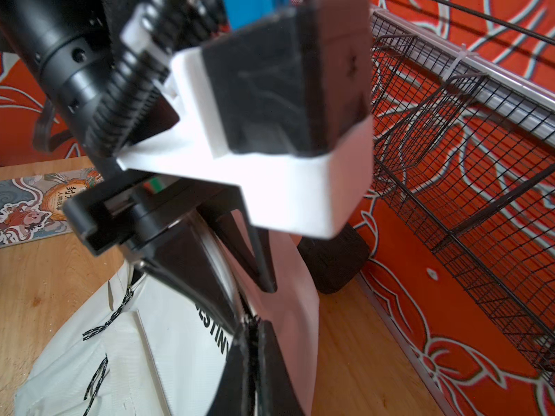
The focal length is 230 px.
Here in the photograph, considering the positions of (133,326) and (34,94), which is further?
(34,94)

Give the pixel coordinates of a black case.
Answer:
[332, 259]

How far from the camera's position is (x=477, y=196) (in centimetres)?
35.8

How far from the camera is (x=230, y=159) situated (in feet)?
0.187

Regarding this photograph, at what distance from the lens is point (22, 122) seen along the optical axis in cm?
48.3

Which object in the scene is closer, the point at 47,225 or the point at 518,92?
the point at 518,92

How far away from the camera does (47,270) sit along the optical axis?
1.291 ft

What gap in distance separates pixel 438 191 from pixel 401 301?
0.742 ft

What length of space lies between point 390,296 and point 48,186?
31.41 inches

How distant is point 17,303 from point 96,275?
0.381ft

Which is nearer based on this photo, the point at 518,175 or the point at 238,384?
the point at 238,384

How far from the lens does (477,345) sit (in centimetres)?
40.8

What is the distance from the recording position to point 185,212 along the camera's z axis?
10.3 centimetres

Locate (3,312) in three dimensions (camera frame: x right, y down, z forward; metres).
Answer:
(-0.449, 0.162, 0.343)

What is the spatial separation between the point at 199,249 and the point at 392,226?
0.457m

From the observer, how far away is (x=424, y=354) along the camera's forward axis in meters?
0.490

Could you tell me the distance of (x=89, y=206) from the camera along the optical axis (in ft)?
0.269

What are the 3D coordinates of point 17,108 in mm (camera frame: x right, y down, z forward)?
(-588, -210, 462)
